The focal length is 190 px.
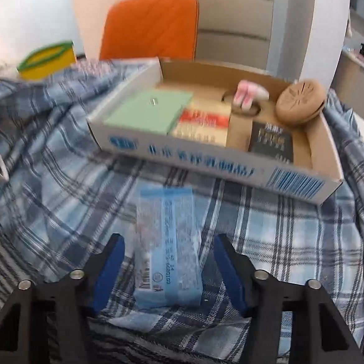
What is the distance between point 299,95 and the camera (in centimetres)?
19.7

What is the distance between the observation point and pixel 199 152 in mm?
151

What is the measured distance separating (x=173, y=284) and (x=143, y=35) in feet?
1.858

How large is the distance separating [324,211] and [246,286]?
13.8cm

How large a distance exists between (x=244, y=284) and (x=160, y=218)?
0.068 metres

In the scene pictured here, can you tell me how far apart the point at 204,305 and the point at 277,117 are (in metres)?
0.236

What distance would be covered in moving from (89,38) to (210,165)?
72.08 inches

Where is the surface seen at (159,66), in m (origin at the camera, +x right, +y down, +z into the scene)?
(-0.033, -0.187, 0.267)

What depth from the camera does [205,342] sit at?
0.093 metres

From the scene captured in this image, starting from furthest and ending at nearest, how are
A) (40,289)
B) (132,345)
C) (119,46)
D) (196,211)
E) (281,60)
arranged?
(281,60) → (119,46) → (196,211) → (132,345) → (40,289)

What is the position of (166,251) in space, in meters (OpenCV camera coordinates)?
(-0.009, 0.042, 0.110)

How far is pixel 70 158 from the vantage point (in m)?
0.191

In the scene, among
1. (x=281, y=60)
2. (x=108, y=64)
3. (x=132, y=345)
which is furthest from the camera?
(x=281, y=60)

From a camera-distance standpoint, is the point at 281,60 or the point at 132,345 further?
the point at 281,60

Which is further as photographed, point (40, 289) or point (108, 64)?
point (108, 64)

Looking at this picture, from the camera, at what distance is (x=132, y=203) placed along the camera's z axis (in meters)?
0.158

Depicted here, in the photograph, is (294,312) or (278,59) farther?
(278,59)

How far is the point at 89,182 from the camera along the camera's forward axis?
169 mm

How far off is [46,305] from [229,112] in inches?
8.55

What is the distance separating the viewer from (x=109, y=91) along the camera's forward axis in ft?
0.912

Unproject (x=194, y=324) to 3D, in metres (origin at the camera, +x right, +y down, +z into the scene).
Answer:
(0.009, 0.086, 0.092)

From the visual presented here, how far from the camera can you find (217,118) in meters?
0.185

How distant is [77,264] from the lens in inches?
4.74
